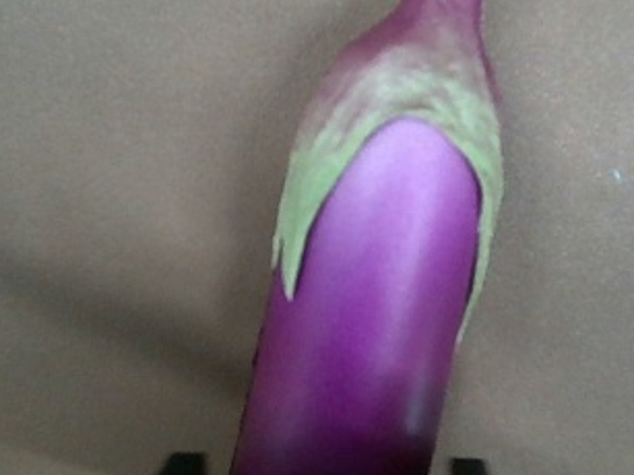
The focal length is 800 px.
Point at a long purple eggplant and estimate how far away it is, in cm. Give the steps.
Location: (395, 172)
Edge pixels: (273, 288), (462, 332)
Apparent size = sqrt((462 - 273)^2 + (332 - 288)^2) = 194 px
Real size: about 3.3 cm
Distance from the camera = focal length * real size / apparent size = 800 * 3.3 / 194 = 13.6 cm
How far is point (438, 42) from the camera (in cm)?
12.5
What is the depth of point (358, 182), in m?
0.126
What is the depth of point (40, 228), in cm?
15.9
